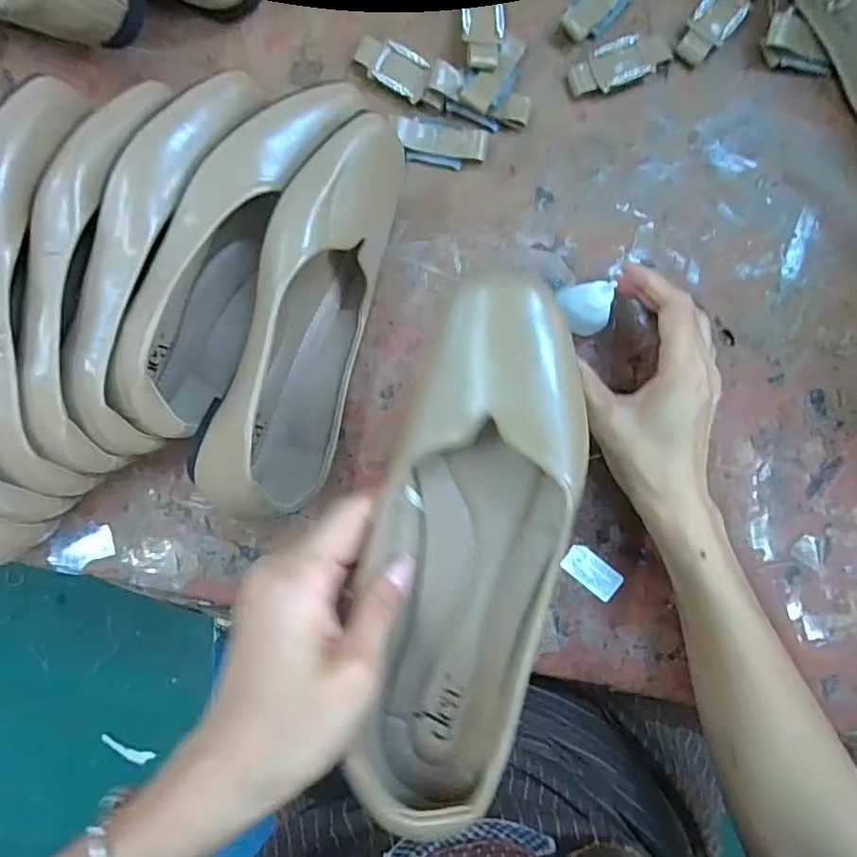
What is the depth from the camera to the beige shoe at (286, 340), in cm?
32.3
